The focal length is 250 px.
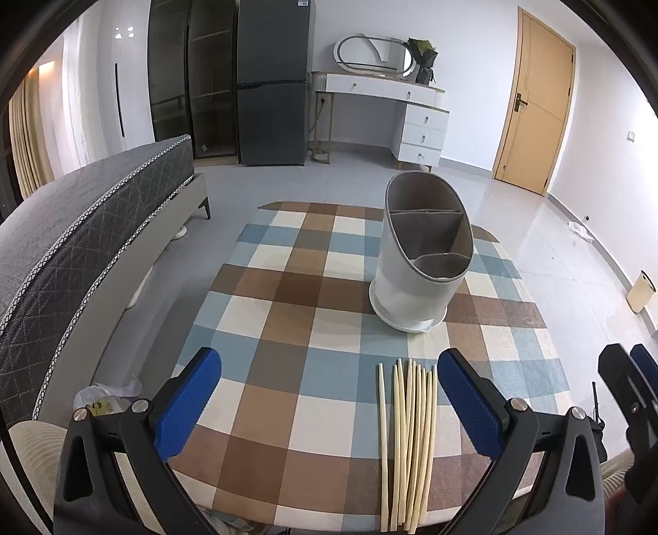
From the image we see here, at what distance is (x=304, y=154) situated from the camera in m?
1.70

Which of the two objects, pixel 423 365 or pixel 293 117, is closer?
pixel 423 365

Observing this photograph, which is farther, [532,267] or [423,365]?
[532,267]

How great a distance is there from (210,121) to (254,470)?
6.930 ft

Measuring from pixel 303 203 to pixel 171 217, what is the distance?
59.5 cm

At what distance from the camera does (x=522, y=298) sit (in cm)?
38.4

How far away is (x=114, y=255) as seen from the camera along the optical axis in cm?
54.5

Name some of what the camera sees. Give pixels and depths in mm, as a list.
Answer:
- holder [419, 262]: 262 mm
- chopsticks [407, 444]: 219 mm

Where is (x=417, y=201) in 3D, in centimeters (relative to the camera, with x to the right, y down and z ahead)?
(11.3, -10.0, 29.5)

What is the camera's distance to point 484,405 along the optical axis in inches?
2.59

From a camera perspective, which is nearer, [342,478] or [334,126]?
[342,478]

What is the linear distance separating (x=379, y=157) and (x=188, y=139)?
166.1 centimetres

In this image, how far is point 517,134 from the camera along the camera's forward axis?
5.751 ft

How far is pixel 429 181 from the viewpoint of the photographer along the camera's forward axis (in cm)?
28.3

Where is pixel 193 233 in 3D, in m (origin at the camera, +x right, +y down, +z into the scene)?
(-0.639, -0.224, 1.074)

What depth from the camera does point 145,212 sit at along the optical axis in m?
0.68

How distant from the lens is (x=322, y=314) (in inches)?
13.57

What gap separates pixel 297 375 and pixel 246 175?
5.415 feet
